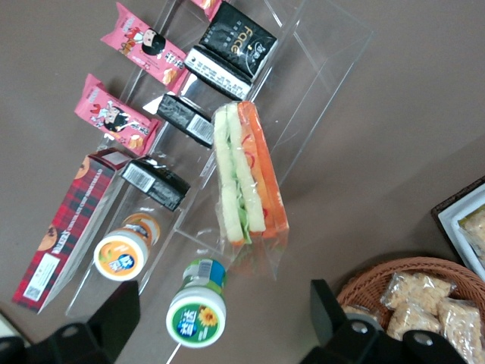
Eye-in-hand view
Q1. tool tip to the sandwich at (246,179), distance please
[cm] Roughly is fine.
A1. 11

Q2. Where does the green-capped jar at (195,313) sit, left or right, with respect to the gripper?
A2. left

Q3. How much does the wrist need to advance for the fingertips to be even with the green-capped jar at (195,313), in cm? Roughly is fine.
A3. 10

